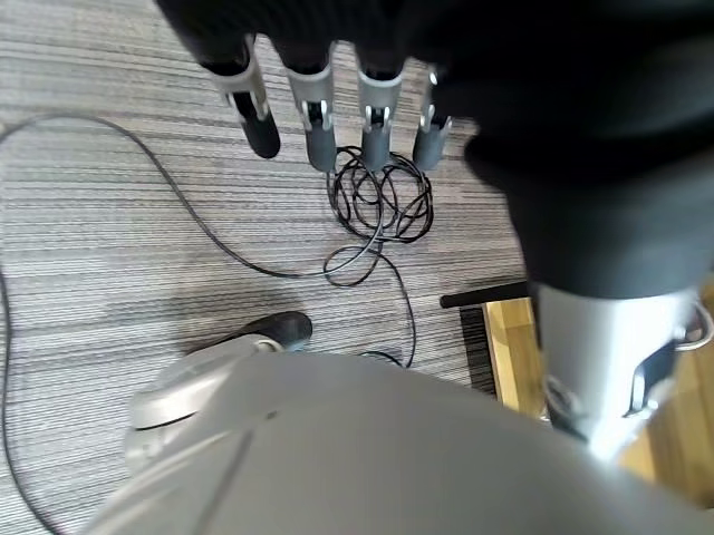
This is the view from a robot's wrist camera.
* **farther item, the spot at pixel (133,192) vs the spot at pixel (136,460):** The spot at pixel (133,192)
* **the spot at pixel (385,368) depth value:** 128 mm
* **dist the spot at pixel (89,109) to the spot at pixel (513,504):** 607 mm
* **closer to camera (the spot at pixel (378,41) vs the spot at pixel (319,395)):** The spot at pixel (378,41)
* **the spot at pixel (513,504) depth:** 65 mm
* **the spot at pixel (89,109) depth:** 450 mm
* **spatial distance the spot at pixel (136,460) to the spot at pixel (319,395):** 253 mm
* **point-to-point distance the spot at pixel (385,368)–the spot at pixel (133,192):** 475 mm
